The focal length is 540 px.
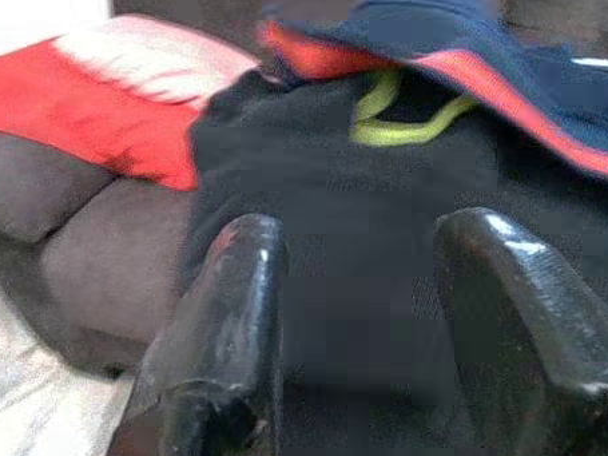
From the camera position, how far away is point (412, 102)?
23.4 cm

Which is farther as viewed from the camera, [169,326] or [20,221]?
[20,221]

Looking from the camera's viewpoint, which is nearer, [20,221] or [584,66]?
[584,66]

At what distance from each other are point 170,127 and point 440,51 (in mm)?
665

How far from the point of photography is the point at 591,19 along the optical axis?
0.920 m

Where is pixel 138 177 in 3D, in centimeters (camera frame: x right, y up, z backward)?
(-27.0, 8.2, -86.8)

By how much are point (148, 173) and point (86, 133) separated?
122 mm

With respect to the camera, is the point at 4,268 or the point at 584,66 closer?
the point at 584,66

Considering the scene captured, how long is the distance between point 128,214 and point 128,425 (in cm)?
81.8

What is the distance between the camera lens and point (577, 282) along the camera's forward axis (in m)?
0.071

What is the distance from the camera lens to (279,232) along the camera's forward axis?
9.2cm

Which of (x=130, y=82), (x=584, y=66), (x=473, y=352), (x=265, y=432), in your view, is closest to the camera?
(x=265, y=432)

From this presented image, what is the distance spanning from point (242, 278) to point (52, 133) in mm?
901

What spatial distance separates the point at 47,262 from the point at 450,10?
0.819 meters

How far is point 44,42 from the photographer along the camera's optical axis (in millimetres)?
886

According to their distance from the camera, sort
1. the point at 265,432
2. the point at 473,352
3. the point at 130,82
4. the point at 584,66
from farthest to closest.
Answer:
the point at 130,82, the point at 584,66, the point at 473,352, the point at 265,432

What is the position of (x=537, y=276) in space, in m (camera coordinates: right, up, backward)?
(0.031, -0.006, -0.072)

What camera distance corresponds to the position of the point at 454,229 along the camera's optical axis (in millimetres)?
92

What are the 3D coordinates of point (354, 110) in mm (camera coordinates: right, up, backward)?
(21, 50, -233)

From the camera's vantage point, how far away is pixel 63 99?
85.5 cm

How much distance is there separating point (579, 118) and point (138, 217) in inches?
27.51

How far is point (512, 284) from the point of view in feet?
0.232

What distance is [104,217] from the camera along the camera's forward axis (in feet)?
2.775
